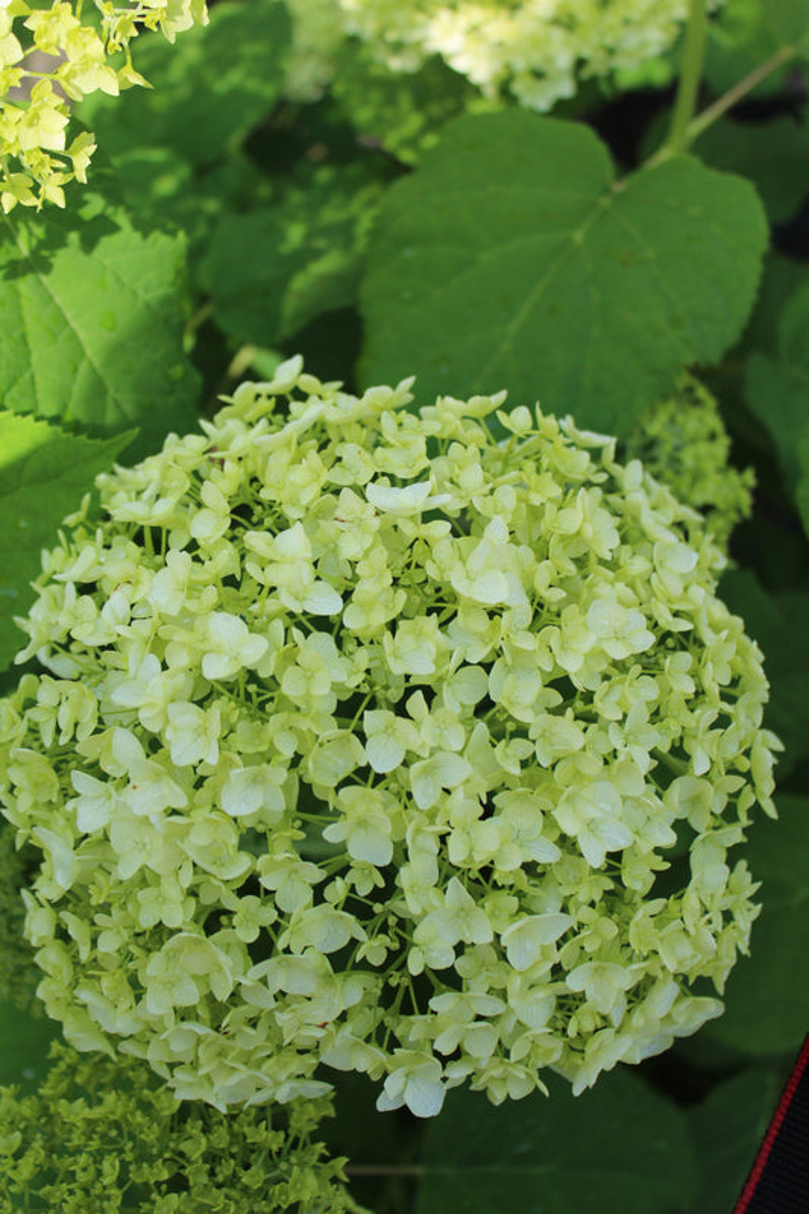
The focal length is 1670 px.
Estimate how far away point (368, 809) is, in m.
0.330
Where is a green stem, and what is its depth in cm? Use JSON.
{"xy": [721, 106], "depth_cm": 54.0}
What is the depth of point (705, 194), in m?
0.451
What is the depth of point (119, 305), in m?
0.408
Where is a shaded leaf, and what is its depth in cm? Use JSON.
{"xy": [556, 269], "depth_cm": 45.0}
